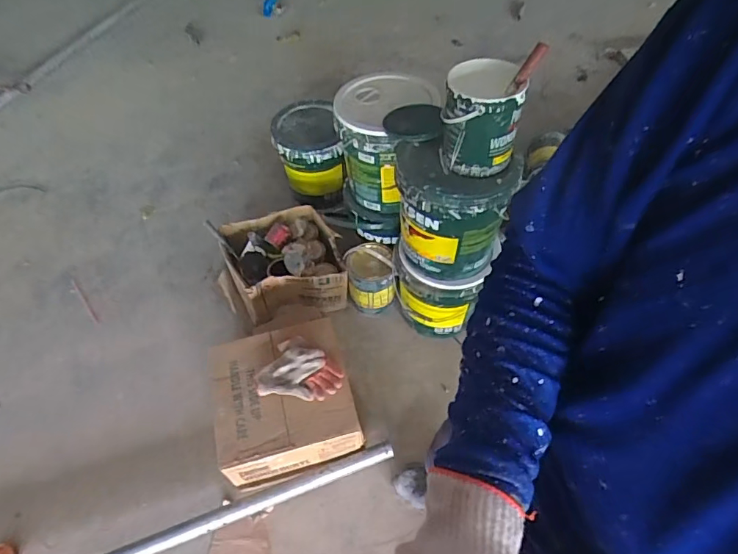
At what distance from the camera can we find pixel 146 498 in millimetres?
1397

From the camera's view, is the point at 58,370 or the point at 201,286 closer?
the point at 58,370

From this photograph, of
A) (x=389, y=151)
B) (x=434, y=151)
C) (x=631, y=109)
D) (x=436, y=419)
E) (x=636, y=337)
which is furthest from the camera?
(x=436, y=419)

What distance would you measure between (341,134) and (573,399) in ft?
3.704

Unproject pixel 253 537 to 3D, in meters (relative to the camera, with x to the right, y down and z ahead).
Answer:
(-0.313, 0.706, 1.299)

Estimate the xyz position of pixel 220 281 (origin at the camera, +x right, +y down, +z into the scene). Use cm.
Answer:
(-55.4, 1.5, 178.7)

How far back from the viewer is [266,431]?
1.244 meters

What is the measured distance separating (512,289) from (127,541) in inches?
55.38

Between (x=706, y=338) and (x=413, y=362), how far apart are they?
1.434 metres

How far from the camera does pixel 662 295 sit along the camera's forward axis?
252mm

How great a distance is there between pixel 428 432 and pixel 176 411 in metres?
0.807

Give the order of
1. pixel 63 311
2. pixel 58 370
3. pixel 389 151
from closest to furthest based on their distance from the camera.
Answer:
pixel 389 151
pixel 58 370
pixel 63 311

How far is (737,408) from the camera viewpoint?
0.222m

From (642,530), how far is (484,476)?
0.347ft

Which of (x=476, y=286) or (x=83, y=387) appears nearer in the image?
(x=476, y=286)

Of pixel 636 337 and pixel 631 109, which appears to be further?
pixel 636 337

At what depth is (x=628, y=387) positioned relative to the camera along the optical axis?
0.938 feet

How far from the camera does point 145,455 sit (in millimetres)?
1474

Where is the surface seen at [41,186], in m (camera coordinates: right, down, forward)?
(-1.564, -0.430, 2.286)

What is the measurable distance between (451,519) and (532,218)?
22.5 centimetres

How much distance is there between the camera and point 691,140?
223 millimetres

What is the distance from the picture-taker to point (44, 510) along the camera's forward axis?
1.362m

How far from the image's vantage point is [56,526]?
4.370 ft
